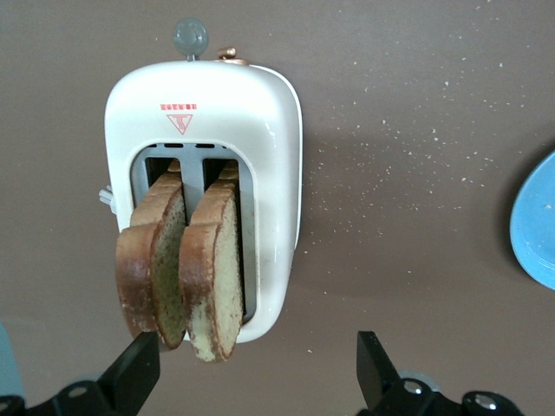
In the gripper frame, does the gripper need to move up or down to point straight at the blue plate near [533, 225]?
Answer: The gripper should go up.
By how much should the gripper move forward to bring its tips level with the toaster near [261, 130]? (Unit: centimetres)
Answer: Something like 5.8 centimetres.
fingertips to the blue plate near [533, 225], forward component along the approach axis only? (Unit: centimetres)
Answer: 20.7 centimetres or so.
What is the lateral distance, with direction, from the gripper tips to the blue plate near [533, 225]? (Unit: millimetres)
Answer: Maybe 289 millimetres right.
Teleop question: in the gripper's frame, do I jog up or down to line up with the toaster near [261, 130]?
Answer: It's up in the gripper's frame.
